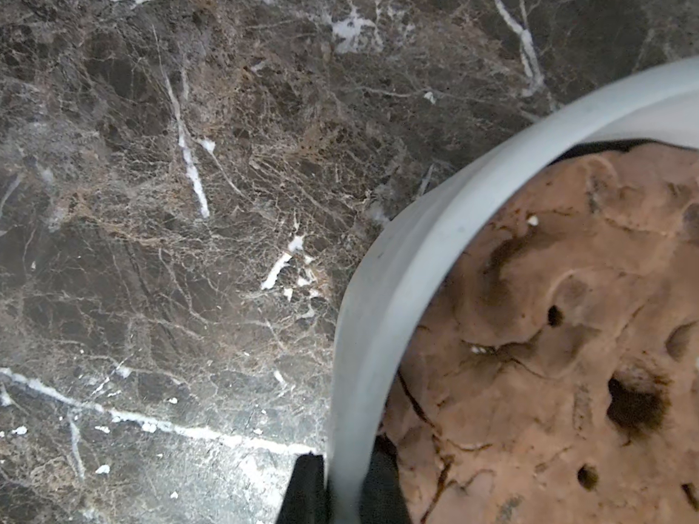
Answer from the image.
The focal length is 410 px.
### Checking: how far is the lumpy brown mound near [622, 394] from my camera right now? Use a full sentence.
The estimated depth of the lumpy brown mound near [622, 394] from the camera is 0.124 m.

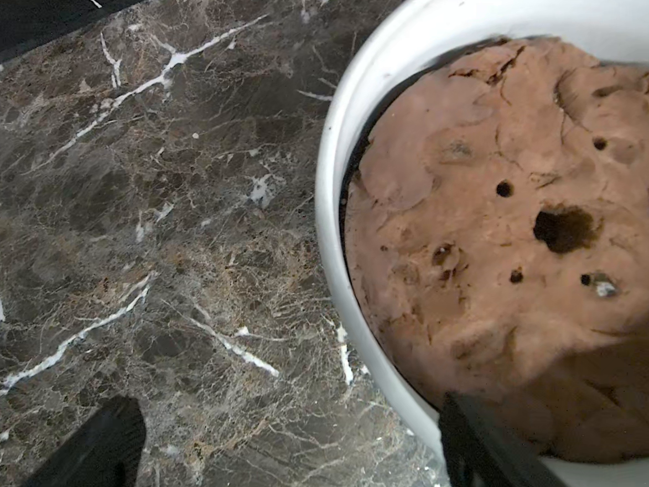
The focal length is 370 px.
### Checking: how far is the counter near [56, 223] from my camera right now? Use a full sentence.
The estimated depth of the counter near [56, 223] from the camera is 0.333 m.

